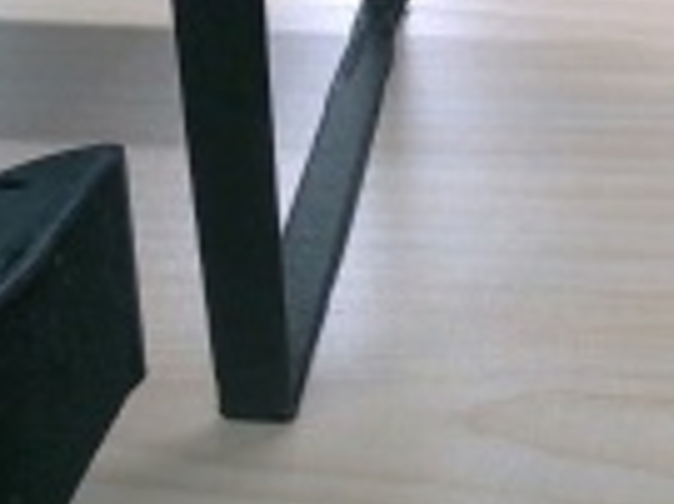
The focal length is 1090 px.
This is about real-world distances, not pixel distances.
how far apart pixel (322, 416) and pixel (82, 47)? 0.142 m.
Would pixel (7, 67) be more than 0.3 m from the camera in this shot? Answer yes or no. No.
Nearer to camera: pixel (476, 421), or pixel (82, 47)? Pixel (476, 421).
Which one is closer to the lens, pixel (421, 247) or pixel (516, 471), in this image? Pixel (516, 471).
